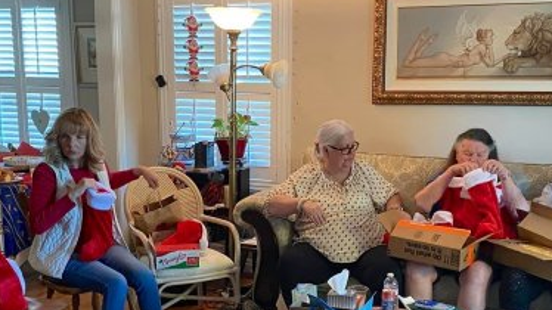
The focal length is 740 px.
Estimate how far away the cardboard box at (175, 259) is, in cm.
358.8
